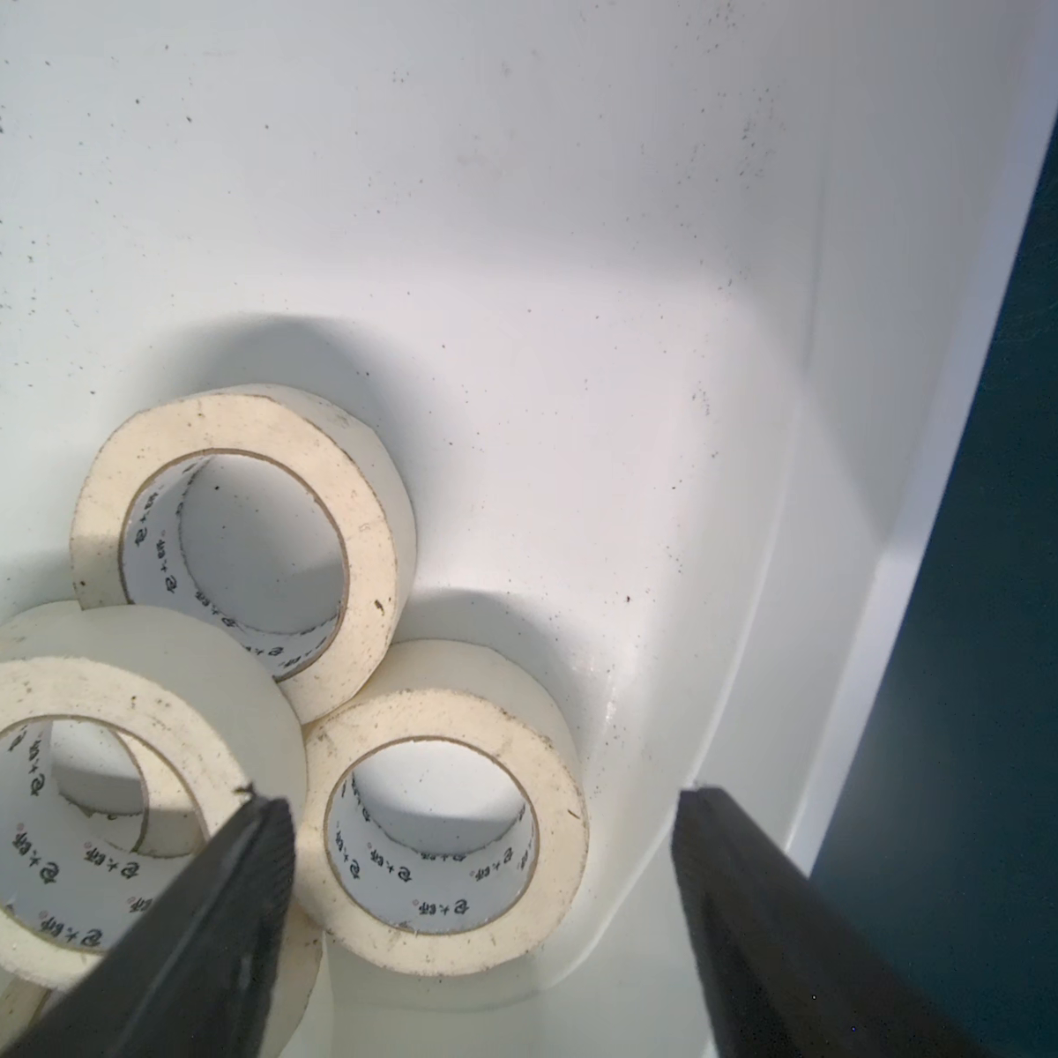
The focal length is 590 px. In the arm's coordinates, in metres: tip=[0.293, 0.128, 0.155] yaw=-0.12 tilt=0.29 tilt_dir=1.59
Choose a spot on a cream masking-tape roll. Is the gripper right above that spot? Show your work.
Cream masking-tape roll: at (273, 424)
Spot straight below the gripper: (485, 582)
Error right in the picture ≈ -0.068 m
Error up in the picture ≈ 0.059 m
Picture right, in the arm's axes = (cos(yaw), sin(yaw)) = (cos(-0.12), sin(-0.12)) = (0.993, -0.120)
Picture up, in the arm's axes = (-sin(yaw), cos(yaw)) = (0.120, 0.993)
Move = error right · picture right + error up · picture up = -0.068 · (0.993, -0.120) + 0.059 · (0.120, 0.993) = (-0.060, 0.067) m
New position = tip + move = (0.293, 0.128) + (-0.060, 0.067) = (0.233, 0.195) m
Distance to move = √((-0.060)² + 0.067²) = 0.090 m
Lined up (within 0.02 m)? 0.090 ≥ 0.02, so no
